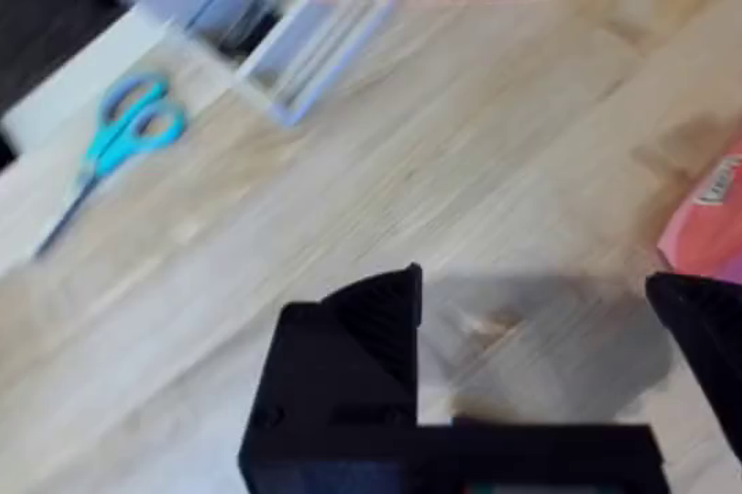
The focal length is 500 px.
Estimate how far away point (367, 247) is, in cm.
40.1
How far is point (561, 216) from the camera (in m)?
0.38
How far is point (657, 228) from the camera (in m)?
0.37
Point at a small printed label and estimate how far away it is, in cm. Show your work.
Position in the image: (711, 198)
Opposite edges: (707, 205), (733, 155)
Apparent span = √((733 - 707)² + (205 - 155)²) = 56 px
Actual span ≈ 4.0 cm
Distance from the camera = focal length · actual span / apparent span = 500 · 4.0 / 56 = 35.7 cm
